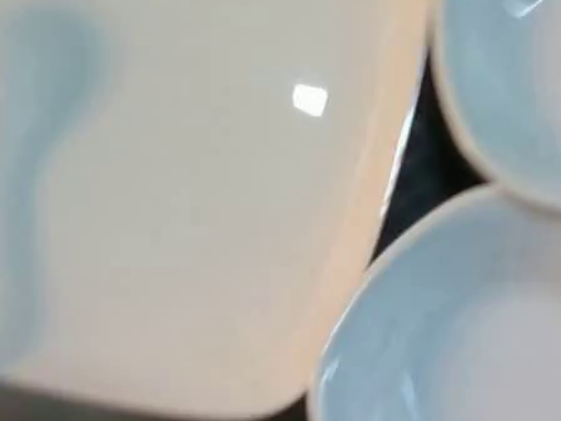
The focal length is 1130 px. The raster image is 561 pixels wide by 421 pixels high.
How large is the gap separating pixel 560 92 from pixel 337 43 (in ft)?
0.27

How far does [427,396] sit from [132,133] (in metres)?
0.14

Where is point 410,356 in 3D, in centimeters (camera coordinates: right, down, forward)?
(4.5, 5.1, 39.7)

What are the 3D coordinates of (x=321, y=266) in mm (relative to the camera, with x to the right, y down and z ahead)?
(14, 20, 402)

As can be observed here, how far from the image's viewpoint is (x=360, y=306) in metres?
0.38

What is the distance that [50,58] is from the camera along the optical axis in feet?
1.38

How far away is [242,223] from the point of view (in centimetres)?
40.8

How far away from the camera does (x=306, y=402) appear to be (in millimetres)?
398

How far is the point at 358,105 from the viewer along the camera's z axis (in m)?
0.41

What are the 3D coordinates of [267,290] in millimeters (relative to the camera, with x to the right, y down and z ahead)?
(-5, 28, 404)

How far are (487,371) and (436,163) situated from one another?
75 mm

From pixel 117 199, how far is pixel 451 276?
0.12 m

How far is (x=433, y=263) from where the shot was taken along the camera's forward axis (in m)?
0.39

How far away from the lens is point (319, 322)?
39.8 cm

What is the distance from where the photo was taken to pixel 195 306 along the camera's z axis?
40.5cm

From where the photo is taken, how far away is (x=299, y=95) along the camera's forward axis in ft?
1.35

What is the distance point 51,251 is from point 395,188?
0.13 meters

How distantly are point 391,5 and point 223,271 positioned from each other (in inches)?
4.50
